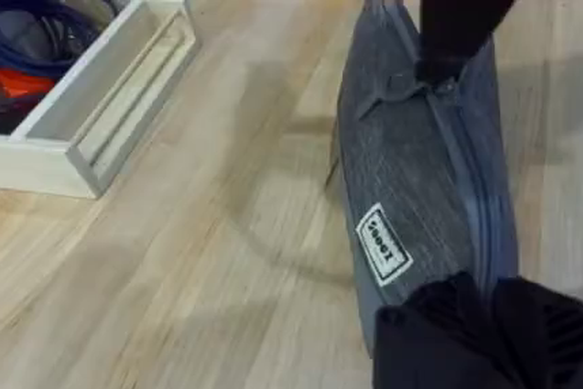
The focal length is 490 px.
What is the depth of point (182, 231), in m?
0.30
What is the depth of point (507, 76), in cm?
38.1
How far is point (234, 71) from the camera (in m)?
0.40
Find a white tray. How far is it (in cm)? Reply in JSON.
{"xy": [86, 101], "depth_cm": 34.5}
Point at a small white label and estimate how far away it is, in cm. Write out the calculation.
Location: (382, 245)
Edges: (364, 254), (396, 235)
Size in the image = √((396 − 364)² + (254 − 235)²) = 37 px
True size ≈ 1.9 cm
Depth = focal length × true size / size in the image = 490 × 1.9 / 37 = 25.2 cm
